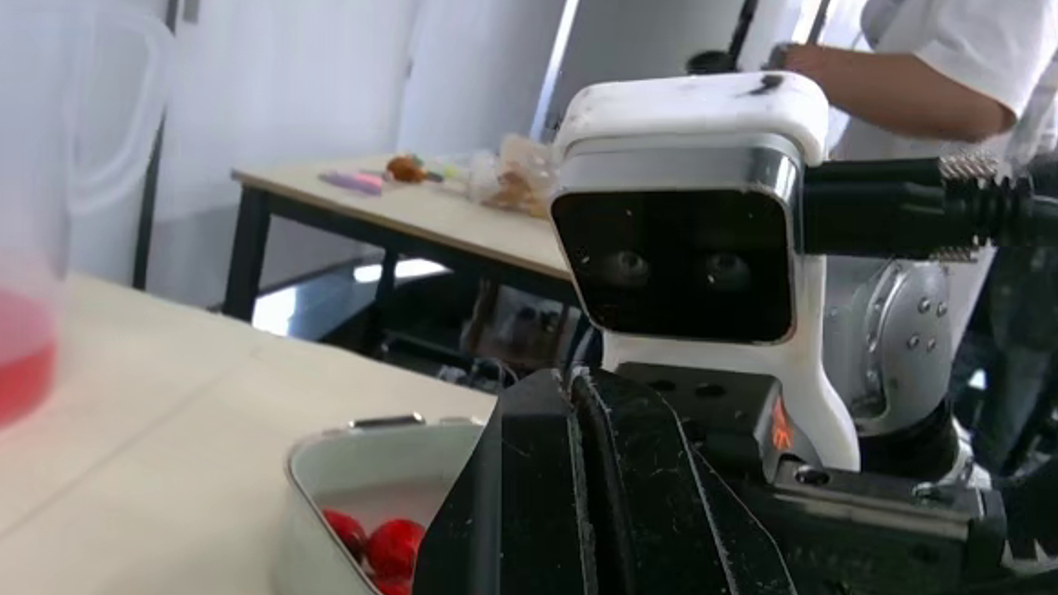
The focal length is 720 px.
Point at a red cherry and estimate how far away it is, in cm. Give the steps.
Location: (394, 544)
Endpoints: (385, 577), (399, 521)
Span in the image = sqrt((399 - 385)^2 + (577 - 521)^2) = 58 px
Real span ≈ 2.6 cm
Distance = focal length * real span / span in the image = 720 * 2.6 / 58 = 32.3 cm
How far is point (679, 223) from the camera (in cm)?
12.0
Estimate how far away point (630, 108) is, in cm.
12.2
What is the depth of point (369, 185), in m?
1.37
